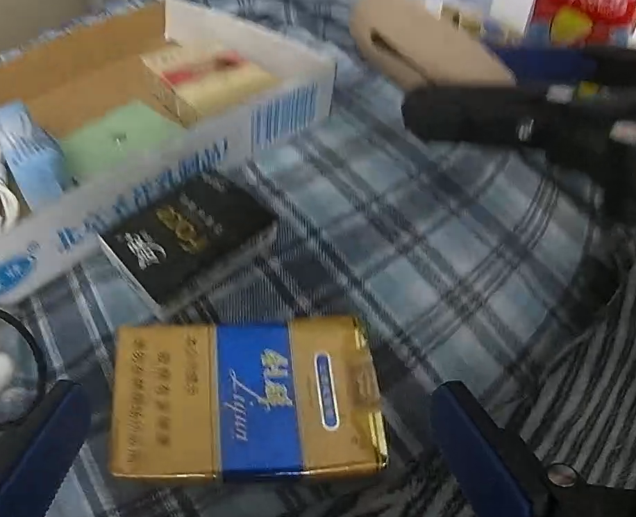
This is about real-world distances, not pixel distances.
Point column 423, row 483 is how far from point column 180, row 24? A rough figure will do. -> 345 mm
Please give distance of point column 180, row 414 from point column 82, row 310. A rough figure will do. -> 73 mm
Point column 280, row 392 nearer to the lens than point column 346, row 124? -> yes
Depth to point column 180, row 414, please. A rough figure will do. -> 122 mm
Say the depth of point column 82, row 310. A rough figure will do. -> 159 mm
